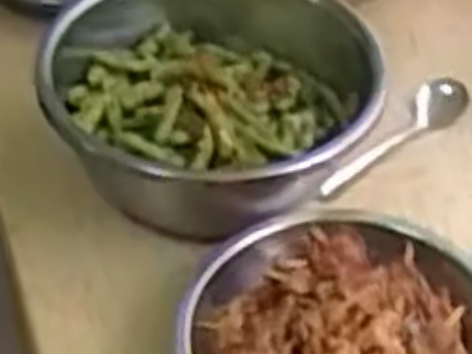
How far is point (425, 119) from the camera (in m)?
0.92
